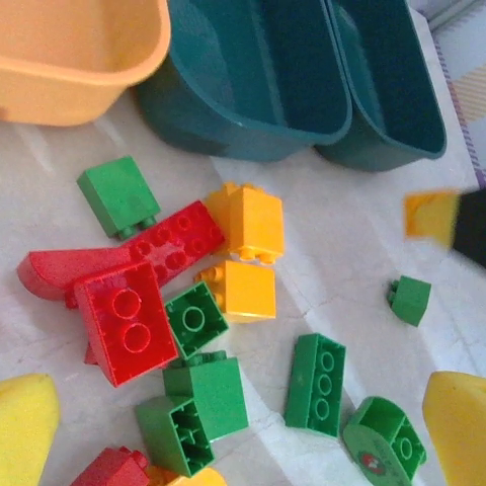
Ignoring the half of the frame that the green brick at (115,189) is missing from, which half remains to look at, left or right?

left

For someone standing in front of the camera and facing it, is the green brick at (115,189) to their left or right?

right

